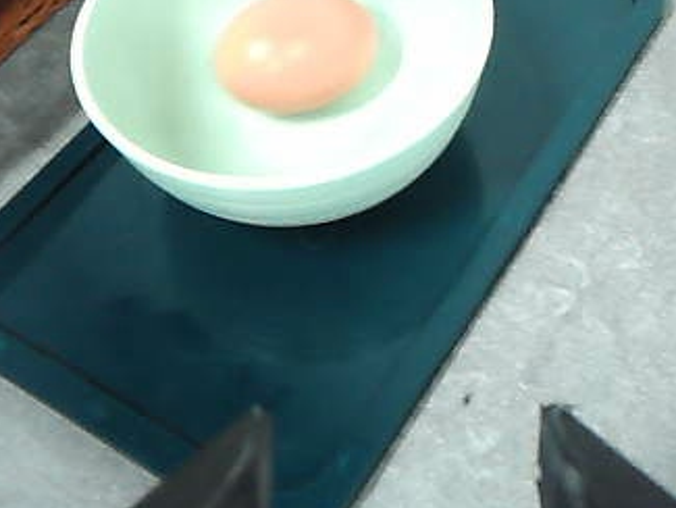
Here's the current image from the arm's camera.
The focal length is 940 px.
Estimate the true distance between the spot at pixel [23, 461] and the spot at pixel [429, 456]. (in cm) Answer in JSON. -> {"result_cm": 12.3}
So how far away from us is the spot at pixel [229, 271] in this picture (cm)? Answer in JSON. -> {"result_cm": 32.1}
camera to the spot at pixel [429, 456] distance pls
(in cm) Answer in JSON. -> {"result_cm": 28.2}
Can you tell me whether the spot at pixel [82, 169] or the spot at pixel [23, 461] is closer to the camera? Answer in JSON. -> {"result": "spot at pixel [23, 461]"}
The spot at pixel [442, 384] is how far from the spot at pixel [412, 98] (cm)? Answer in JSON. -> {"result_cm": 10.1}
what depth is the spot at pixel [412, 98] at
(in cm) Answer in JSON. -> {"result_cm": 32.7}
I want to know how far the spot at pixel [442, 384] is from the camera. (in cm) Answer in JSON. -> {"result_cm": 29.3}
